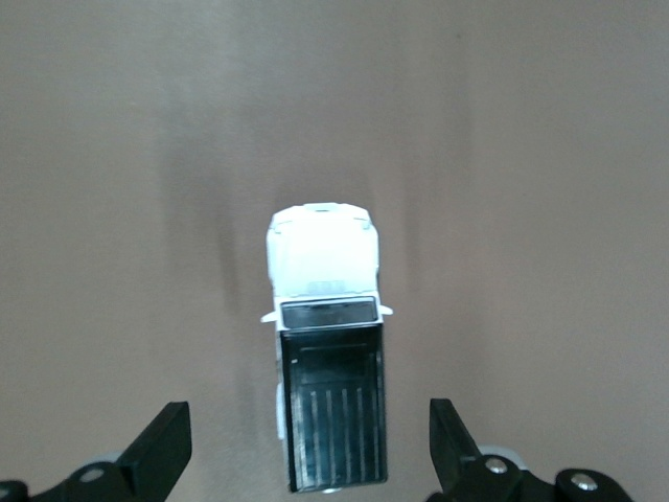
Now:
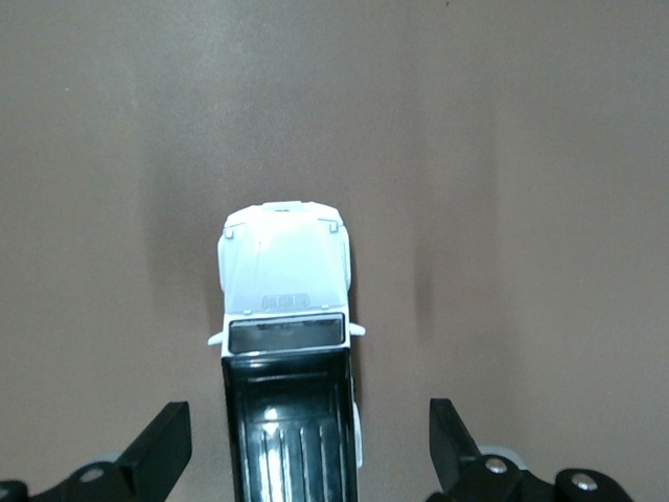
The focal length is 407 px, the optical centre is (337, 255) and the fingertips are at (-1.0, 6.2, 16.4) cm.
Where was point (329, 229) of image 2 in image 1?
[362, 227]
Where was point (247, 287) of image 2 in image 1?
[294, 274]
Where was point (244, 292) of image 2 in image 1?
[292, 279]
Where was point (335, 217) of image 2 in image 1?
[366, 216]
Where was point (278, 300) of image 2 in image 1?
[320, 286]
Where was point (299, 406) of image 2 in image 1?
[341, 371]
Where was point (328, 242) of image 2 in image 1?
[361, 237]
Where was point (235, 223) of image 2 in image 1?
[283, 221]
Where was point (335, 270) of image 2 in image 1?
[366, 261]
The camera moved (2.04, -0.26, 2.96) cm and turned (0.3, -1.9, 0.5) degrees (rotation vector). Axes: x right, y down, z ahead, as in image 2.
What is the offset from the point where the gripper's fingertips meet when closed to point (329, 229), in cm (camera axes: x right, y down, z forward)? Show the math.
Match in image 1: (362, 227)
Lens distortion: small
Corrected for the turn = (362, 227) rotated by (-0.3, 1.9, -0.5) degrees = (375, 229)
Shift in x = 375 − 329 = 46 px
Pixels from centre = 375 − 337 = 38 px
Depth = (focal length × move right − pixels from centre × move ahead) ÷ shift = (407 × 2.04 − 38 × 2.96) ÷ 46 = (830.28 − 112.48) ÷ 46 = 717.8 ÷ 46 = 15.6 cm
Right of the camera = (x − centre x) × depth ÷ focal length = (329 − 337) × 15.6 ÷ 407 = -0.3 cm
Down from the camera = (y − centre y) × depth ÷ focal length = (229 − 255) × 15.6 ÷ 407 = -1.0 cm
Offset = (right, down, depth) − fingertips = (-0.3, -1.0, 15.6) − (-1.0, 6.2, 16.4) = (0.7, -7.2, -0.8) cm
Is that point where the fingertips would close? no
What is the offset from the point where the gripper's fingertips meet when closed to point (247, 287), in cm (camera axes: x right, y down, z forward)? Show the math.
Match in image 1: (294, 274)
Lens distortion: small
Corrected for the turn = (294, 274) rotated by (-0.3, 1.9, -0.5) degrees = (308, 276)
Shift in x = 308 − 247 = 61 px
Pixels from centre = 308 − 337 = -29 px
Depth = (focal length × move right − pixels from centre × move ahead) ÷ shift = (407 × 2.04 − (-29) × 2.96) ÷ 61 = (830.28 − (-85.84)) ÷ 61 = 916.12 ÷ 61 = 15.0 cm
Right of the camera = (x − centre x) × depth ÷ focal length = (247 − 337) × 15.0 ÷ 407 = -3.3 cm
Down from the camera = (y − centre y) × depth ÷ focal length = (287 − 255) × 15.0 ÷ 407 = 1.2 cm
Offset = (right, down, depth) − fingertips = (-3.3, 1.2, 15.0) − (-1.0, 6.2, 16.4) = (-2.3, -5.0, -1.4) cm
Is that point where the fingertips would close? no
